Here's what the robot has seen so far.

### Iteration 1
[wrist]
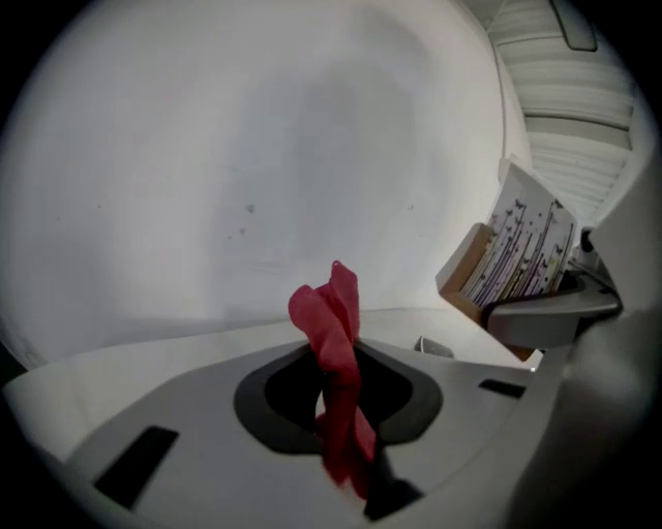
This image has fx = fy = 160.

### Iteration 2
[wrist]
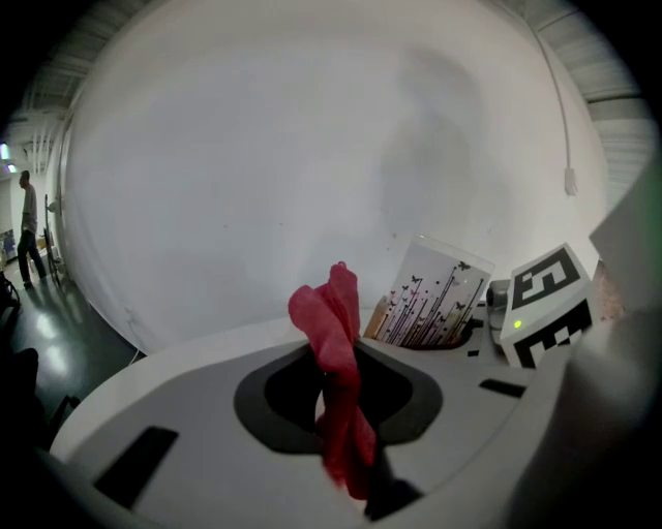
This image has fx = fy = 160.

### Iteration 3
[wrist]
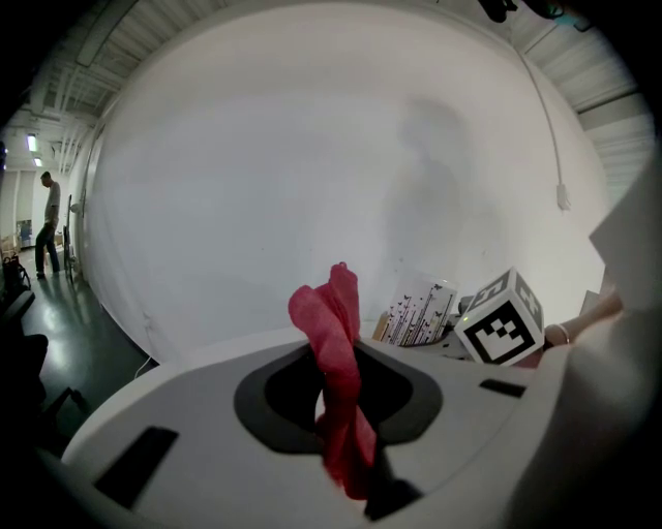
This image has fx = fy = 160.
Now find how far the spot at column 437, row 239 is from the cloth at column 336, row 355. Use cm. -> around 36.2 cm
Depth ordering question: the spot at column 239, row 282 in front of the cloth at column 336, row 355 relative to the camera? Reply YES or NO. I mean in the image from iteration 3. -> NO
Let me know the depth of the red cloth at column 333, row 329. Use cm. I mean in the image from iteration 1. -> around 9.4 cm
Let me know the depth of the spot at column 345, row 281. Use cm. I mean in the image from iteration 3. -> around 11.5 cm
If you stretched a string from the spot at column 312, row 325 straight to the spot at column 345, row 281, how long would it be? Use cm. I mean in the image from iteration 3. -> around 4.0 cm
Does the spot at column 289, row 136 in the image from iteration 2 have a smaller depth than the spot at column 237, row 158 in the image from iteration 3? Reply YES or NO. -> YES
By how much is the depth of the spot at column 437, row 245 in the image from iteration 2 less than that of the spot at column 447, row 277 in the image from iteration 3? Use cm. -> 7.0 cm
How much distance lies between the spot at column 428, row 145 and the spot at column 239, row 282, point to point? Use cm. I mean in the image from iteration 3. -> around 59.4 cm
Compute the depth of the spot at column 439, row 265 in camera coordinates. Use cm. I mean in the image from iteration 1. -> around 32.8 cm
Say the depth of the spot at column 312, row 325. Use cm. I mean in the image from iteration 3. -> around 9.8 cm
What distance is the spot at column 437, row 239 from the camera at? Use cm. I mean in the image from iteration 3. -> around 32.6 cm
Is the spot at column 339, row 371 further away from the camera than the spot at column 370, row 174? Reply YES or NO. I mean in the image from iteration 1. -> NO
